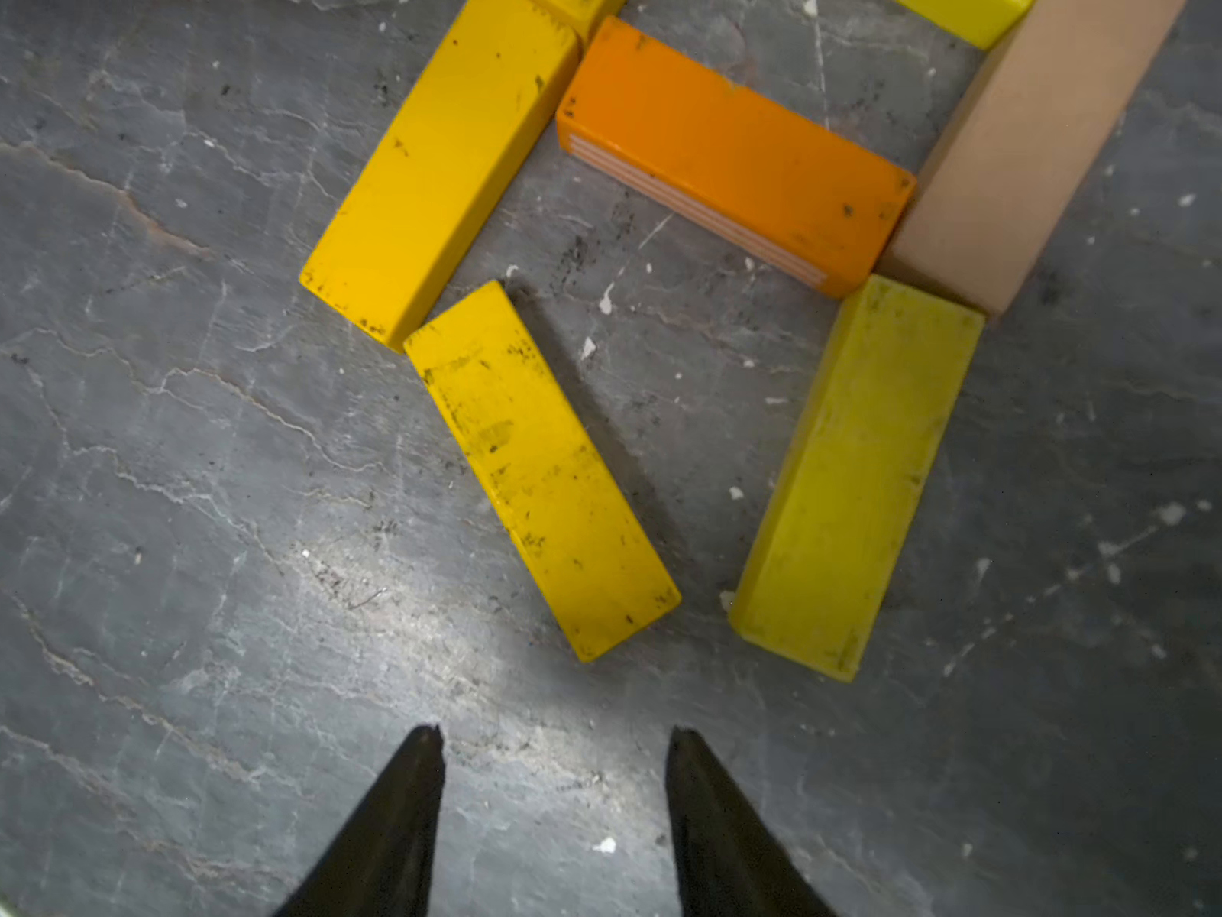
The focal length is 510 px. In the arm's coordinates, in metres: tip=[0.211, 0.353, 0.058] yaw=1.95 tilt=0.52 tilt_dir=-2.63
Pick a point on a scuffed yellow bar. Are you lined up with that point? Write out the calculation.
Scuffed yellow bar: pixel (539, 468)
Spot straight below the gripper: (576, 665)
Gap right in the image ≈ -0.009 m
Gap up in the image ≈ 0.050 m
Image right, in the arm's axes = (cos(yaw), sin(yaw)) = (cos(1.95), sin(1.95)) = (-0.370, 0.929)
Image up, in the arm's axes = (-sin(yaw), cos(yaw)) = (-0.929, -0.370)
Move = gap right × image right + gap up × image up = -0.009 × (-0.370, 0.929) + 0.050 × (-0.929, -0.370) = (-0.043, -0.027) m
Target = tip + move = (0.211, 0.353) + (-0.043, -0.027) = (0.168, 0.326) m
Distance to move = √((-0.043)² + (-0.027)²) = 0.051 m
Lined up (within 0.02 m)? 0.051 ≥ 0.02, so no
